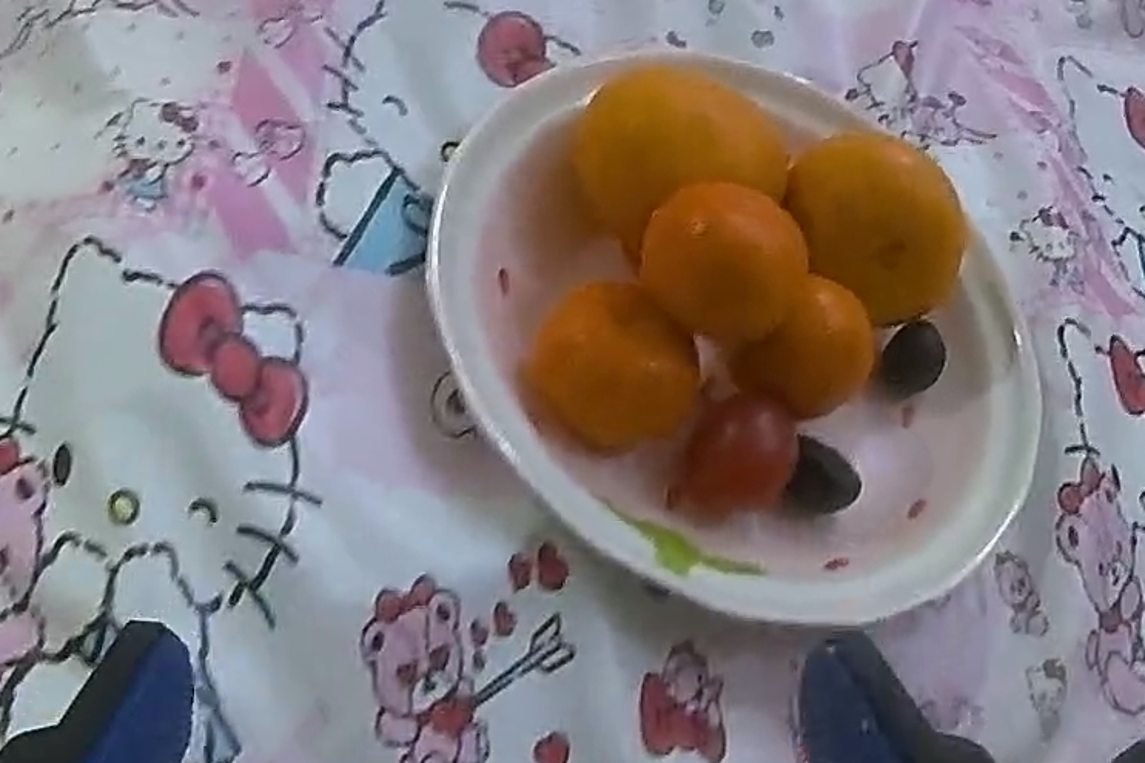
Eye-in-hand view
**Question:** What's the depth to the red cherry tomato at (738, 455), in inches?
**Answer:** 9.7

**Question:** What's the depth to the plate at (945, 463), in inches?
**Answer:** 10.8

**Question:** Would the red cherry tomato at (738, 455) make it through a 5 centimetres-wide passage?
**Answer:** yes

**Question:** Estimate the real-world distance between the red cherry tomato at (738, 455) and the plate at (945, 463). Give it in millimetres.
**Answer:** 82

